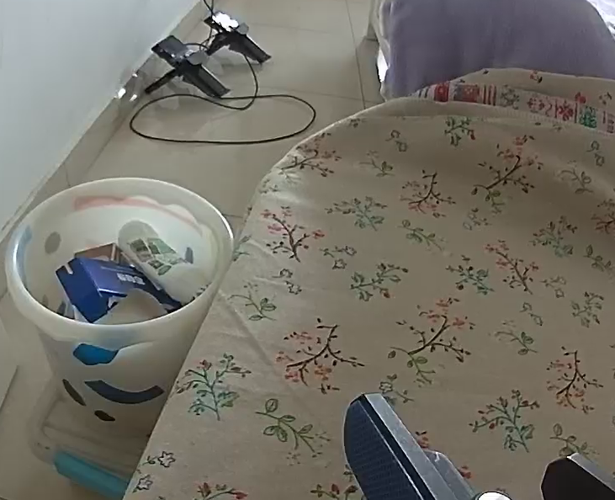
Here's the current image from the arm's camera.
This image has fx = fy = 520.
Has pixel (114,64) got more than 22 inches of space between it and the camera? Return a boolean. True
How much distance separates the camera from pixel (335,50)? 68.7 inches
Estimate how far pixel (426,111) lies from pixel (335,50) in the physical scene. 54.0 inches
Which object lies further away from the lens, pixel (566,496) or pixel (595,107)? Pixel (595,107)
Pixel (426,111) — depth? 19.4 inches
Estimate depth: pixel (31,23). 27.9 inches
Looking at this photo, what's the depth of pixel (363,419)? 4.3 inches
